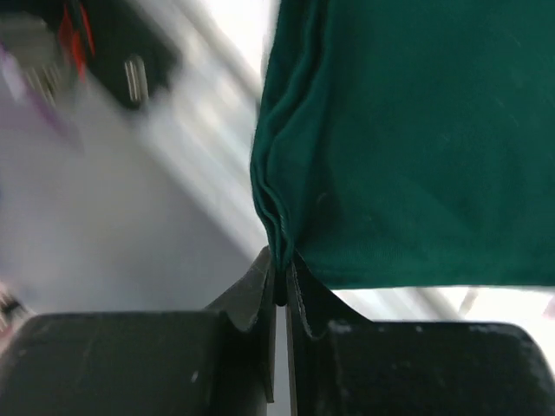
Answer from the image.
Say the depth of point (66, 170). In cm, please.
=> 32.2cm.
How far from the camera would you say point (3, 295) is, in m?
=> 0.475m.
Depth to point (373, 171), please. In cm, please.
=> 18.3cm.
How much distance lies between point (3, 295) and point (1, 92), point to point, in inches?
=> 12.6in.
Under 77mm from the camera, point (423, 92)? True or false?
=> False.
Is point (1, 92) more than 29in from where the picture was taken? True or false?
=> False.
